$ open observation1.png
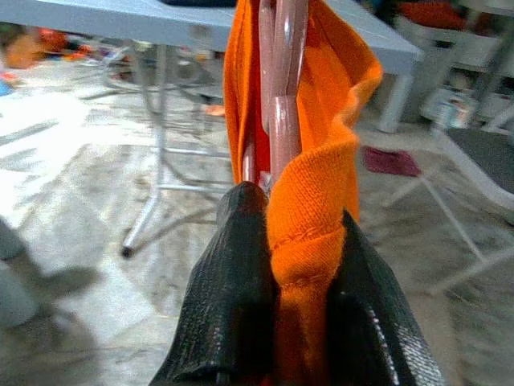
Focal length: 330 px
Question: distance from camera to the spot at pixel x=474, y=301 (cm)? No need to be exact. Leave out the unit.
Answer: 105

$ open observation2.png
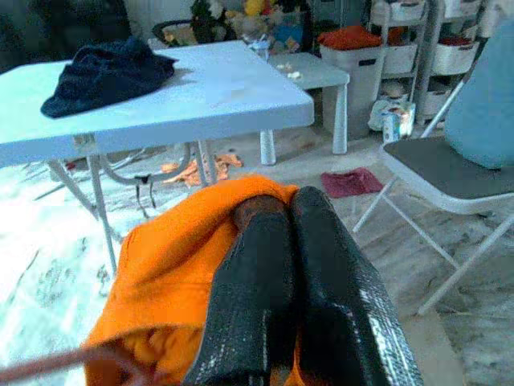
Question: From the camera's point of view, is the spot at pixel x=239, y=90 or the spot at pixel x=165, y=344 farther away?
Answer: spot at pixel x=239, y=90

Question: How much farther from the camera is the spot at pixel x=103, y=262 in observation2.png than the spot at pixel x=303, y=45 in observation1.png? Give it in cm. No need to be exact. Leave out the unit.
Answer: 117

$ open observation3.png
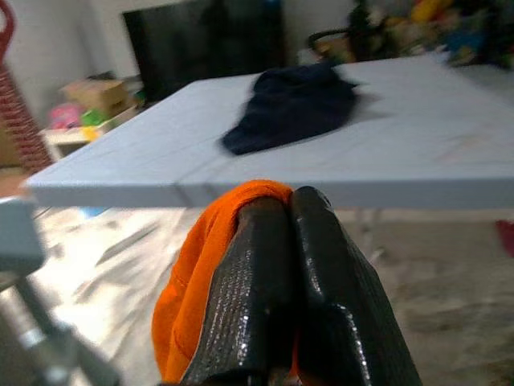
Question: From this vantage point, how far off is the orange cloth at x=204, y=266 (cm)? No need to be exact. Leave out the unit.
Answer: 9

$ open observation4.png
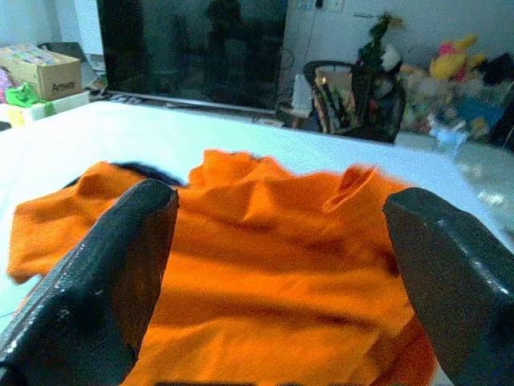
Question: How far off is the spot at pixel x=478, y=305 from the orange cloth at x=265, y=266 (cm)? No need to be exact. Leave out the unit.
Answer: 12

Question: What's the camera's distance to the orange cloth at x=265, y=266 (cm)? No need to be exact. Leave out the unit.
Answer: 18

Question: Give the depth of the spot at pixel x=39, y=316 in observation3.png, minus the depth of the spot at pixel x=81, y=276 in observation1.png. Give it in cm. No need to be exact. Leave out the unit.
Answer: -14

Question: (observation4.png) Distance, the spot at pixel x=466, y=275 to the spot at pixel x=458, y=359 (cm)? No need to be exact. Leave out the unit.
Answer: 2

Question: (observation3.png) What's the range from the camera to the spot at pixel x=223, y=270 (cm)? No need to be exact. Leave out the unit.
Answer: 6

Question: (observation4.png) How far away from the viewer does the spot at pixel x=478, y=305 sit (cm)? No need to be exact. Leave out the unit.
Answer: 6

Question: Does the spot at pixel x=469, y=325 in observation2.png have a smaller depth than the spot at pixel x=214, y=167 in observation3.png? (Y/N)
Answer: N

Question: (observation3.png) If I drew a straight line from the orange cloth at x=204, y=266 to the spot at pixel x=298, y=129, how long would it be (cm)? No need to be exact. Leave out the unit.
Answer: 44

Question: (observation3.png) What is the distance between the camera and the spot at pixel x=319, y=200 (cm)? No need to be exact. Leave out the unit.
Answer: 8

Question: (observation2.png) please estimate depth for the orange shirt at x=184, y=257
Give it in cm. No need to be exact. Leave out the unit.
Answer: 10

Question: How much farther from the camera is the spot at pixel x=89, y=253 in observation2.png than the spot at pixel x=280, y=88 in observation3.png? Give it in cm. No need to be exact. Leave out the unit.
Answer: 78

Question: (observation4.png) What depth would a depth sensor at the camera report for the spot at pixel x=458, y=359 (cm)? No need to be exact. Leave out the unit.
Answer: 7

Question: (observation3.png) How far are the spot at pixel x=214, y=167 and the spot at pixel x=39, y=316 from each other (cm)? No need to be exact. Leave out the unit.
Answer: 68

